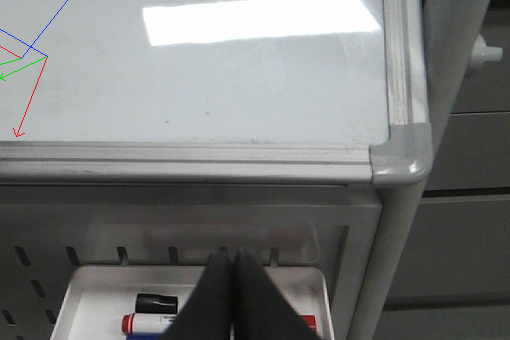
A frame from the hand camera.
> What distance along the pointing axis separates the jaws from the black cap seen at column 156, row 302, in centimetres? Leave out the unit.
18.2
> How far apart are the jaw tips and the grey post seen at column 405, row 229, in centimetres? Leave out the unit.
21.3
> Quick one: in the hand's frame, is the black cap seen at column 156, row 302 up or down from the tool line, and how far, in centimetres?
14.8 down
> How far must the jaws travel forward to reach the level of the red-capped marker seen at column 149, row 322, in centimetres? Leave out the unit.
16.6
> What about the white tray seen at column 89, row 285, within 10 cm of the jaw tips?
no
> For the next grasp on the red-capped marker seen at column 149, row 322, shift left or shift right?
left
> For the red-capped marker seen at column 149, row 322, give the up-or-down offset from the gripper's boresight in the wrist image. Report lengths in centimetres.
15.2 down
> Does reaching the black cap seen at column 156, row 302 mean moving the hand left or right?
left
